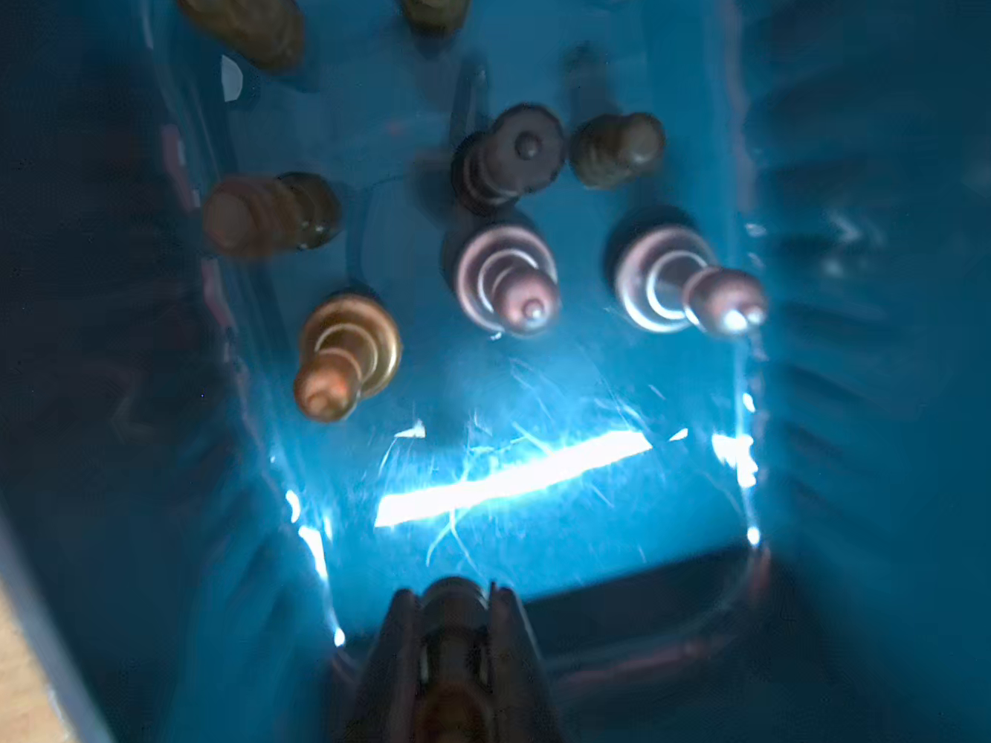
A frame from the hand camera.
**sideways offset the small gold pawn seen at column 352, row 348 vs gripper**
left: 0.8 inches

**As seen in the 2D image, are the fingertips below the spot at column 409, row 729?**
no

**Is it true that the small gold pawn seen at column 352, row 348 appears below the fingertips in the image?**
no

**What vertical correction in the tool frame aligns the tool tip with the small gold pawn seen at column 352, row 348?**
up: 1.4 inches

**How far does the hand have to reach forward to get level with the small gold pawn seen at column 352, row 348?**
approx. 1.4 inches

